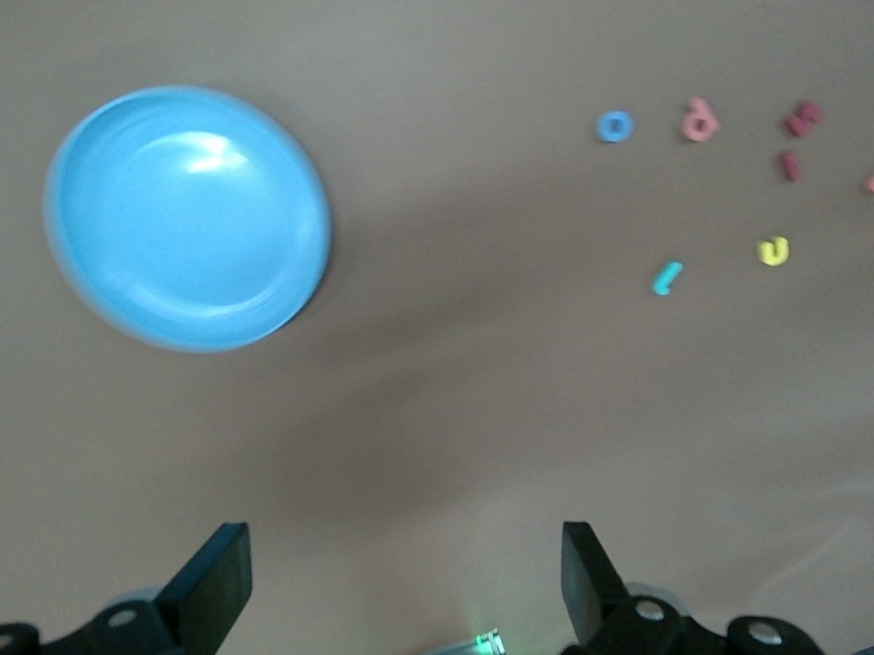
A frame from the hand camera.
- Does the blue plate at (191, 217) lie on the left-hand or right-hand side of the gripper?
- Left
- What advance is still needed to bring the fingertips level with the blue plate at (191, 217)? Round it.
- 0.27 m
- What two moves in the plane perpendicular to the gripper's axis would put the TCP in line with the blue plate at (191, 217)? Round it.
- Left by 0.19 m; up by 0.13 m
